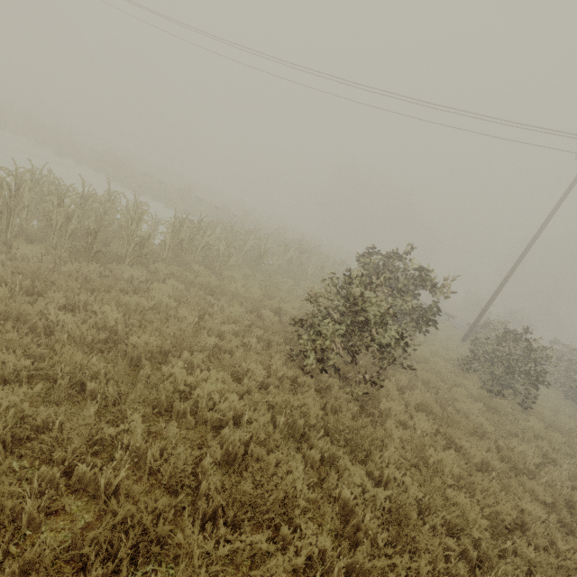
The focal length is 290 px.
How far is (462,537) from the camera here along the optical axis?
4.20 meters

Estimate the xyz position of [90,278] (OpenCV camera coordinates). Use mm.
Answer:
(-4662, -244, 6797)

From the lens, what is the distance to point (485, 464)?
21.2 ft

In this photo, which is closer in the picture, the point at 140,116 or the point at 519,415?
the point at 519,415

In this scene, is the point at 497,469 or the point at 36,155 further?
the point at 36,155

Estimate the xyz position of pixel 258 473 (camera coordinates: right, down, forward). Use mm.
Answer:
(-395, 2425, 3775)

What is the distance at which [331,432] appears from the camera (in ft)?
17.6

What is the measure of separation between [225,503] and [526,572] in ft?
15.2

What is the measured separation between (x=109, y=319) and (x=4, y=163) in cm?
1866

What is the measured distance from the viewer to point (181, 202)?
21594mm

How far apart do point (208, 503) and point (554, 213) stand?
66.4ft

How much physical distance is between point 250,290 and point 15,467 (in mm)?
6506

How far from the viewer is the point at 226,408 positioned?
4.54 m

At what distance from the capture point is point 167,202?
69.9 ft

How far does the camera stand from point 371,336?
22.5 ft

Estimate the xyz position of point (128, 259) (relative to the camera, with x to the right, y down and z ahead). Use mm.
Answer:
(-4529, -829, 8164)

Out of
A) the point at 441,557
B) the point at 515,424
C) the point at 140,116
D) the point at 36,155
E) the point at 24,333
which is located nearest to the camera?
the point at 441,557

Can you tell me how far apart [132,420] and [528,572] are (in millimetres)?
6075

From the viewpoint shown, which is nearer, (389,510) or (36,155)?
(389,510)

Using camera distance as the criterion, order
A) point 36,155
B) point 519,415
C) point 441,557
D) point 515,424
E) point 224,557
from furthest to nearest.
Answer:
1. point 36,155
2. point 519,415
3. point 515,424
4. point 441,557
5. point 224,557
